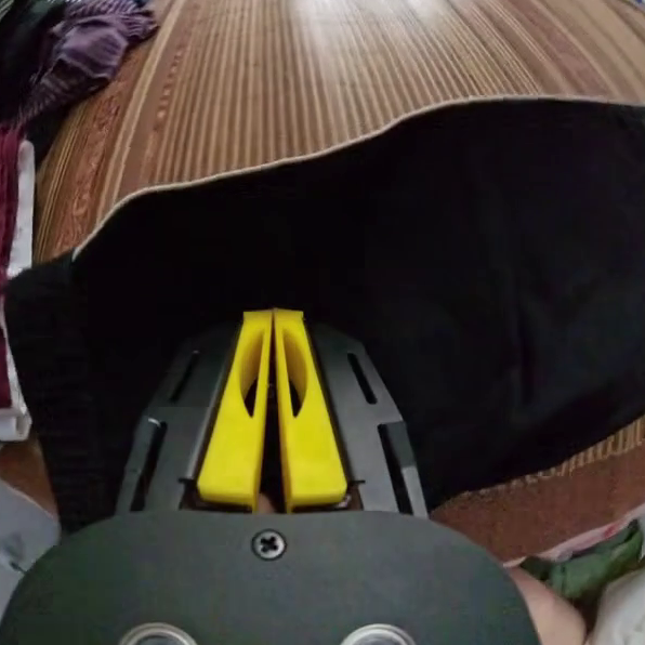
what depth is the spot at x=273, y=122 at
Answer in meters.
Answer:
Maybe 0.361 meters.
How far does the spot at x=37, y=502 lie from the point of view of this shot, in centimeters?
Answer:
I'd say 27.7 centimeters.
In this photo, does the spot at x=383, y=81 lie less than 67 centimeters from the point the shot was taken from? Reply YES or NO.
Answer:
YES
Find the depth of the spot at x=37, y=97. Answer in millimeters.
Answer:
About 369 millimeters.
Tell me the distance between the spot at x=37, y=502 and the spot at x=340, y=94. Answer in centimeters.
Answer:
My estimate is 76.1 centimeters.
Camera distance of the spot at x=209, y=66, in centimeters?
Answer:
About 39.6 centimeters from the camera.
